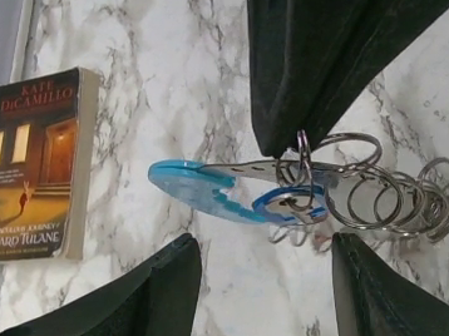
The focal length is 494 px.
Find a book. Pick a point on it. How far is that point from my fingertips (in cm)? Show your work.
Where the fingertips would meet: pixel (265, 244), depth ~ 14.9 cm
Book: pixel (28, 164), depth ~ 50.5 cm
Forward = object depth - fingertip depth = 50.5 - 14.9 = 35.6 cm
Right of the fingertips ~ -26.3 cm
Down from the fingertips ~ -3.8 cm
Distance = sqrt(forward**2 + right**2 + down**2) = sqrt(35.6**2 + (-26.3)**2 + (-3.8)**2) = 44.4 cm
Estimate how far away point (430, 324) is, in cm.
8.0
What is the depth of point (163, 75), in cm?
51.0
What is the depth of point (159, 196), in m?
0.47
